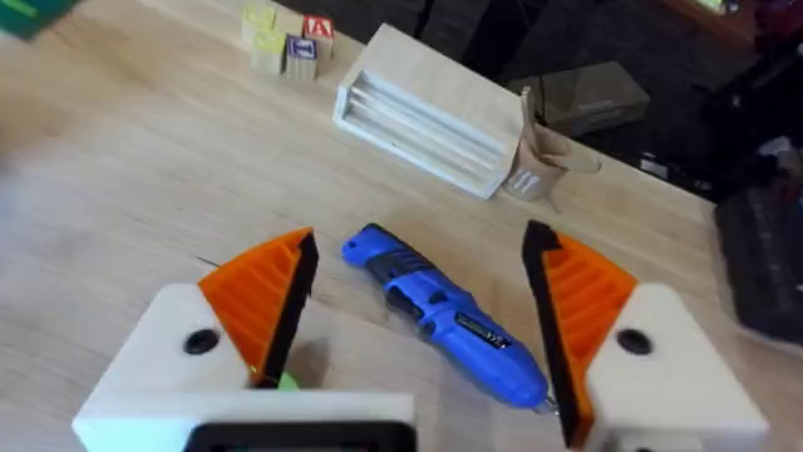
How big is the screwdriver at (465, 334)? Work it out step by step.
True size ≈ 22.4 cm
Opposite edges: (359, 232), (546, 411)
Apparent size = sqrt((546 - 359)^2 + (411 - 232)^2) = 259 px
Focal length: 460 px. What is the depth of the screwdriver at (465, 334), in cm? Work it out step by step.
Depth = focal length * true size / apparent size = 460 * 22.4 / 259 = 39.8 cm
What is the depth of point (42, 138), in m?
0.397
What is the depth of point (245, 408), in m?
0.094
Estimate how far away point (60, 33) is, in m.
0.451
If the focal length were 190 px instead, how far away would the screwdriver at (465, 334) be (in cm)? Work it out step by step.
Depth = focal length * true size / apparent size = 190 * 22.4 / 259 = 16.4 cm
